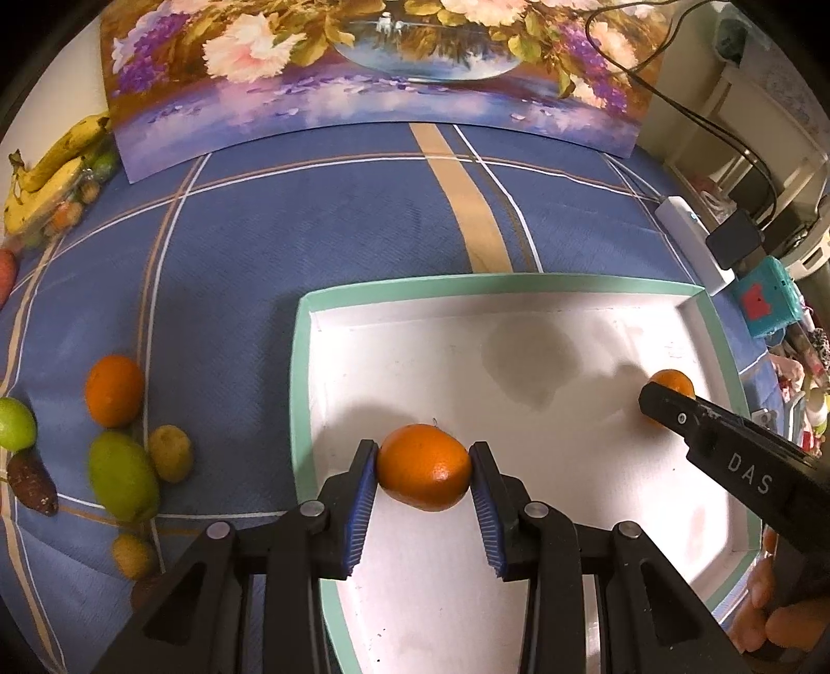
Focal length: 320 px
Input: Tell me the width of the orange in the real world. Answer in centimetres.
Output: 3.3 centimeters
Input: For the white tray and the small brownish-yellow fruit, whose distance to the camera is larger?
Output: the white tray
Input: Compute the norm of the vector from the white tray at pixel (519, 282) to the small brownish-yellow fruit at pixel (170, 452). Answer in centimetres.
Output: 18.3 centimeters
